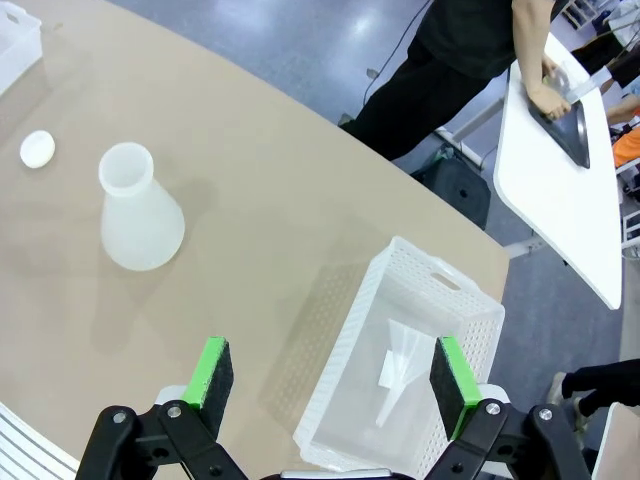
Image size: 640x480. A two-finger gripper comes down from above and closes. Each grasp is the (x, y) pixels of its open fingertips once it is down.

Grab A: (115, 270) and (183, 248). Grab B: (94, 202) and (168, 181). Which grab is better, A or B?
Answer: B

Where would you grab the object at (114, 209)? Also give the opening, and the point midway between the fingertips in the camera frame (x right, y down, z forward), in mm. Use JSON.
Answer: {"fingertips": [[98, 202], [165, 180]], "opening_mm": 65, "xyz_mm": [-168, -48, 284]}

